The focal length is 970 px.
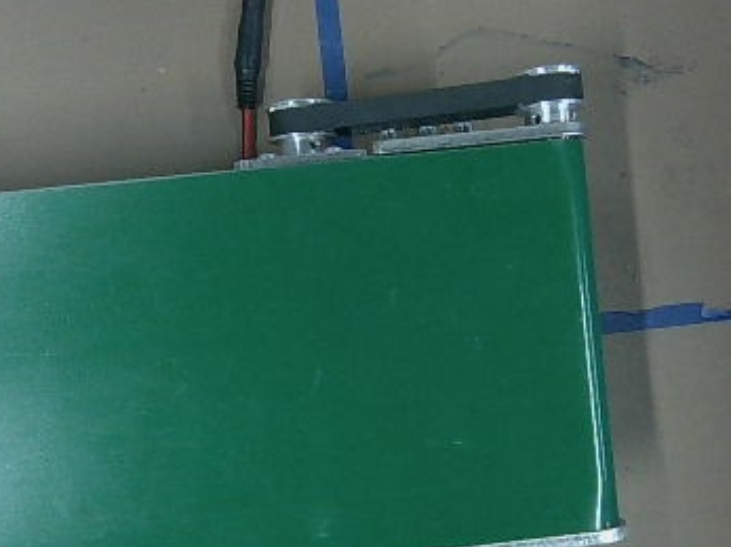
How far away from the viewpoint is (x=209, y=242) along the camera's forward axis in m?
0.359

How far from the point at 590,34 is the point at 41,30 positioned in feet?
0.773

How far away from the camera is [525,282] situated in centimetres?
36.1

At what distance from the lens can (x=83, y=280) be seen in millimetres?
359

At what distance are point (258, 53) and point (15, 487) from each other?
0.199 metres

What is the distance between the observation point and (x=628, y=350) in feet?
1.407

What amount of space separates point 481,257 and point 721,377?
0.479 ft

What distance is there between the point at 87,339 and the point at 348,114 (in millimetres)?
130

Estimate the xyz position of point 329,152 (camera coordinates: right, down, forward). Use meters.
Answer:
(-0.013, -0.045, 0.366)

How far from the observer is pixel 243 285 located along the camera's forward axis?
35.9cm

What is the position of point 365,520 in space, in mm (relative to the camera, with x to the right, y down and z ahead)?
(0, 92, 357)

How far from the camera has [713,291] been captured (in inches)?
16.92

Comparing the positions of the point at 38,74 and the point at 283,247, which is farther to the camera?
the point at 38,74

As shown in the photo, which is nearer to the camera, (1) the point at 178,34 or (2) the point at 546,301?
(2) the point at 546,301

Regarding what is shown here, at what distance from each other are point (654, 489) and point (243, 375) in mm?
198

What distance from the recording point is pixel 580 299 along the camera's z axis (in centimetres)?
36.1

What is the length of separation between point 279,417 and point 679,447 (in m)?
0.189

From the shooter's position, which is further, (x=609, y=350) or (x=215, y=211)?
(x=609, y=350)

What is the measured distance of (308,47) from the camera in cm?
42.7

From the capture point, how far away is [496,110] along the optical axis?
37.0cm

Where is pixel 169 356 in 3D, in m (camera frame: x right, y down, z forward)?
(-0.071, 0.031, 0.359)
